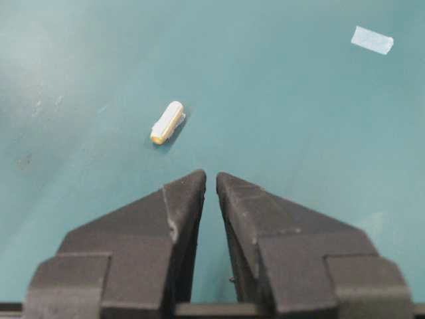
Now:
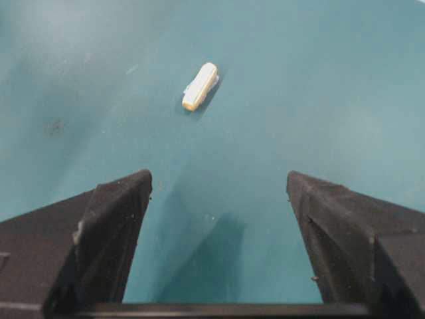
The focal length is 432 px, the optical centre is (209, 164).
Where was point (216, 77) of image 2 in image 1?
[183, 115]
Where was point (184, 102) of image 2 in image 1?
[152, 135]
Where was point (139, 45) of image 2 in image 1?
[110, 88]
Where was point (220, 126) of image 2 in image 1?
[188, 158]
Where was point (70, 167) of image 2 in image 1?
[41, 199]
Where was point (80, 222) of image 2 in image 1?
on the gripper
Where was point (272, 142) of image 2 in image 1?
[238, 171]
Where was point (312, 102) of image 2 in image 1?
[274, 135]
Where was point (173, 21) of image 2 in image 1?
[141, 67]
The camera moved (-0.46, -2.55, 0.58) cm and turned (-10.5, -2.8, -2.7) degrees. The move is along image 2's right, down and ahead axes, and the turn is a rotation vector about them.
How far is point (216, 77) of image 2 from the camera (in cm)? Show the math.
Match in image 1: (183, 115)
Lens distortion: small
Corrected for the turn = (183, 115) rotated by (10.5, 2.8, 2.7) degrees = (208, 32)
Shift in y = 32 - 77 = -45 px
Pixels from centre = 32 - 164 = -132 px
Depth = (focal length × move down - pixels from centre × move ahead) / shift = (432 × (-2.55) - (-132) × 0.58) / (-45) = (-1101.6 - (-76.56)) / (-45) = -1025.04 / (-45) = 22.8 cm
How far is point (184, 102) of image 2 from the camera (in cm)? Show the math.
Match in image 1: (152, 135)
Lens distortion: small
Corrected for the turn = (152, 135) rotated by (10.5, 2.8, 2.7) degrees = (175, 52)
Shift in y = 52 - 102 = -50 px
Pixels from centre = 52 - 164 = -112 px
Depth = (focal length × move down - pixels from centre × move ahead) / shift = (432 × (-2.55) - (-112) × 0.58) / (-50) = (-1101.6 - (-64.96)) / (-50) = -1036.64 / (-50) = 20.7 cm
